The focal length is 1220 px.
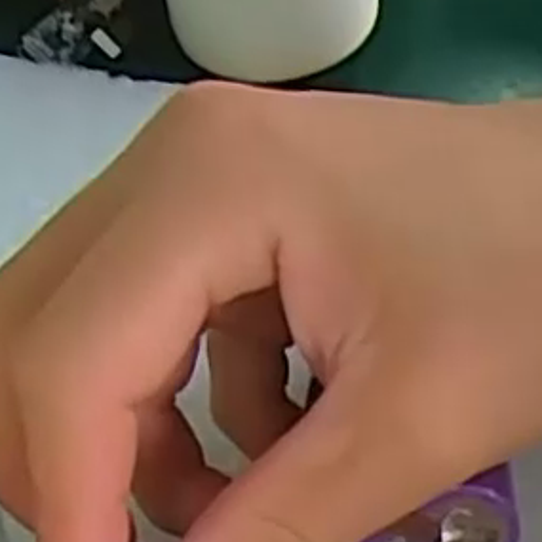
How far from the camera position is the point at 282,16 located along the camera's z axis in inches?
12.23

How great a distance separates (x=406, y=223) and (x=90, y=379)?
0.159 feet

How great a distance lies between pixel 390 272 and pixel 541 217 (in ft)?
0.085

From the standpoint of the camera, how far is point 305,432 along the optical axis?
0.584 ft

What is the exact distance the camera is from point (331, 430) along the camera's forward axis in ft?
0.577

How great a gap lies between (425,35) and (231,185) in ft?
0.641

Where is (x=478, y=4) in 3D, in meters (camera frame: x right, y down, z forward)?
(0.061, -0.078, 0.358)

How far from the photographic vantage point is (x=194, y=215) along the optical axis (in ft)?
0.544

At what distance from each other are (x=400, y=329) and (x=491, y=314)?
0.014m

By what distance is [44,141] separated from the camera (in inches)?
11.91

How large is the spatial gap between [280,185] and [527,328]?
0.043 metres

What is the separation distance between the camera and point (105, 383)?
166 millimetres

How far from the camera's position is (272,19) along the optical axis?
0.311 meters

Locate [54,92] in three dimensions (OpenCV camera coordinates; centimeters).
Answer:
(-5.5, -4.5, 31.3)

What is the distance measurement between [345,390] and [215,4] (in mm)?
162

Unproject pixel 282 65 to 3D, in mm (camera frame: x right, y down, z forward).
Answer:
(3, -53, 320)

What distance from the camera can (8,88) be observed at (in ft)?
1.031

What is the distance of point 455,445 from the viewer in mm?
176
